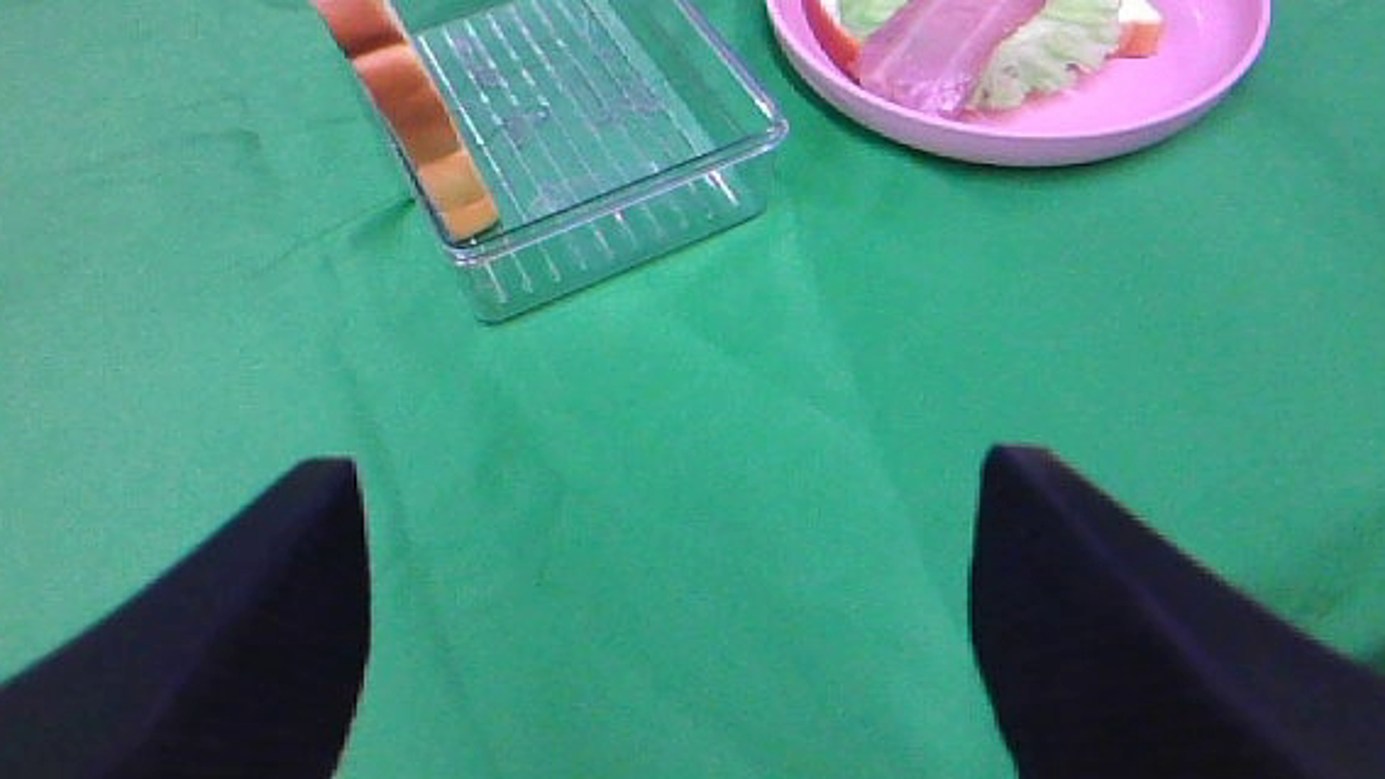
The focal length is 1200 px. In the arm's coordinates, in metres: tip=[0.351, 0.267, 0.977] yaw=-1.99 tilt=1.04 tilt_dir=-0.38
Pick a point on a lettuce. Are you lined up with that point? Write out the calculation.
Lettuce: pixel (1073, 35)
Going straight down, the gripper lands: below the picture
Offset right in the picture ≈ 0.160 m
Offset up in the picture ≈ 0.317 m
Picture right, in the arm's axes = (cos(yaw), sin(yaw)) = (cos(-1.99), sin(-1.99)) = (-0.407, -0.913)
Picture up, in the arm's axes = (-sin(yaw), cos(yaw)) = (0.913, -0.407)
Move = offset right × picture right + offset up × picture up = 0.160 × (-0.407, -0.913) + 0.317 × (0.913, -0.407) = (0.224, -0.275) m
Goal = tip + move = (0.351, 0.267) + (0.224, -0.275) = (0.575, -0.008) m
Distance to move = √(0.224² + (-0.275)²) = 0.355 m
Lined up (within 0.02 m)? 0.355 ≥ 0.02, so no
